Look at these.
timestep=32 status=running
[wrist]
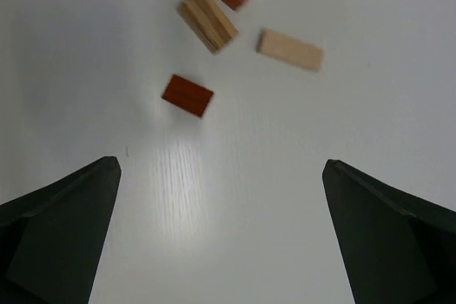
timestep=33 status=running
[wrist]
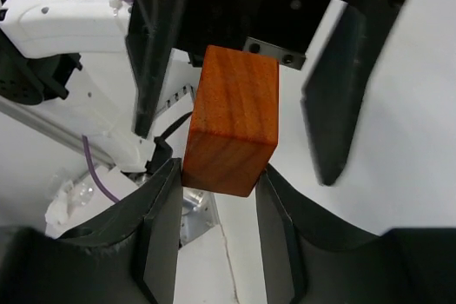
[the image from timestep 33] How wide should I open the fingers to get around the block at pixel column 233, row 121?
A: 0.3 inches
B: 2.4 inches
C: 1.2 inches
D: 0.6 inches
C

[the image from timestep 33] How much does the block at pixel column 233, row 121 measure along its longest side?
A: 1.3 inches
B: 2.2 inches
B

